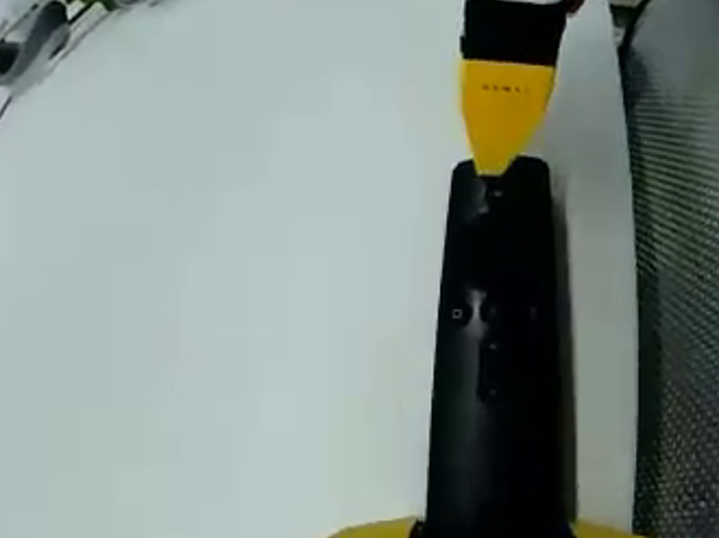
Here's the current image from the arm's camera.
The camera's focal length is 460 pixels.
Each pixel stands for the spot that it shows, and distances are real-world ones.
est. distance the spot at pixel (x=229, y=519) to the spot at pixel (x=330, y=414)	0.052 metres.
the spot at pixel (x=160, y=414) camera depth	0.163 metres.
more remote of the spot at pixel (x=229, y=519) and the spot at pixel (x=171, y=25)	The spot at pixel (x=171, y=25).
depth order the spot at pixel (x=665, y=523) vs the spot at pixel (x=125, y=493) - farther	The spot at pixel (x=125, y=493).
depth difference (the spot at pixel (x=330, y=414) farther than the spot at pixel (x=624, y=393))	0.025 metres.
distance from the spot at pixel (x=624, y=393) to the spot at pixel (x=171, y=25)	0.471 metres.
